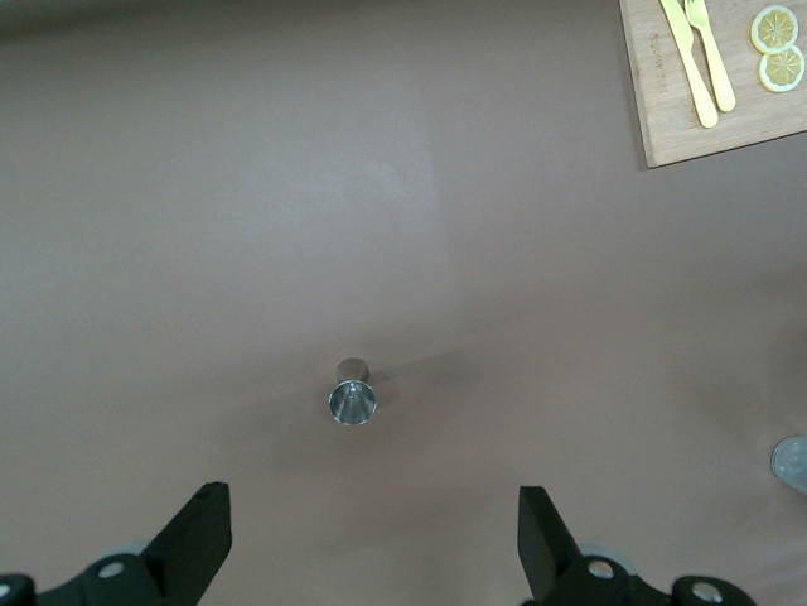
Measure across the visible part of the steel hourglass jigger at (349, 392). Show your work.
Physical size ≈ 4.1 cm
Endpoints: (332, 392), (372, 392)
Size in pixels = 372 - 332 = 40 px
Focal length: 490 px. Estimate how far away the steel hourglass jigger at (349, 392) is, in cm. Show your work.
Distance from the camera = focal length × physical size / size in pixels = 490 × 4.1 / 40 = 50.2 cm
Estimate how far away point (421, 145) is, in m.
0.580
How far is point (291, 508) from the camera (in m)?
0.621
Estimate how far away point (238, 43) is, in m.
0.543
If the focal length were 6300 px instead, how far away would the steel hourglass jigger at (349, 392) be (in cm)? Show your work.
Distance from the camera = focal length × physical size / size in pixels = 6300 × 4.1 / 40 = 645.7 cm
